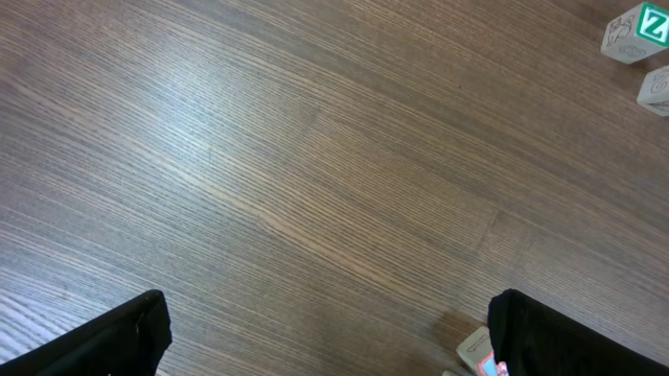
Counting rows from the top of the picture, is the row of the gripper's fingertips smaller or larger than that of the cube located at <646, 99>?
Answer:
The row number is larger for the gripper's fingertips.
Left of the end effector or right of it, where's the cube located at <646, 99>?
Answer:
Confirmed: right.
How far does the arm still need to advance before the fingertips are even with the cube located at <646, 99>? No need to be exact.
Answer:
It's 22 centimetres.
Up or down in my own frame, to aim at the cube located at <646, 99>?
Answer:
The gripper should go up.
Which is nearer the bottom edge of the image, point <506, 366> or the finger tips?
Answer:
Point <506, 366> is closer to the bottom edge than the finger tips.
